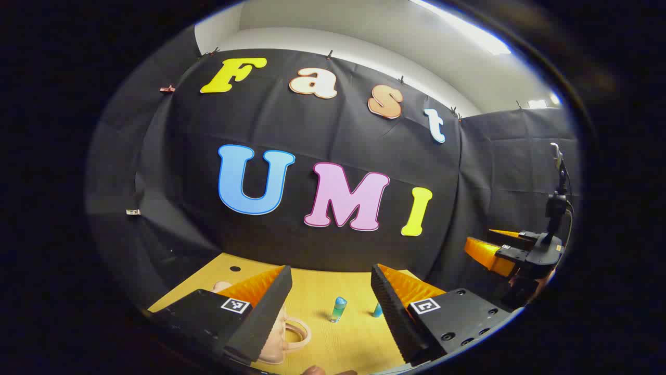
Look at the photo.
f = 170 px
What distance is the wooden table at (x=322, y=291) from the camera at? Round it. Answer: about 63 cm
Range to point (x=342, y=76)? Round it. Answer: about 71 cm
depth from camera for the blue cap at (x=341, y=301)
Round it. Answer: about 42 cm
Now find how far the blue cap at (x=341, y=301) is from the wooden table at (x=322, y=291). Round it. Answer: about 26 cm
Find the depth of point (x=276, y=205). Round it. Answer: about 68 cm
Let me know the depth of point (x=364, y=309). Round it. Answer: about 51 cm
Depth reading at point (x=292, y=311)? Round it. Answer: about 45 cm
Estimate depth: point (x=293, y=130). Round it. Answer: about 67 cm
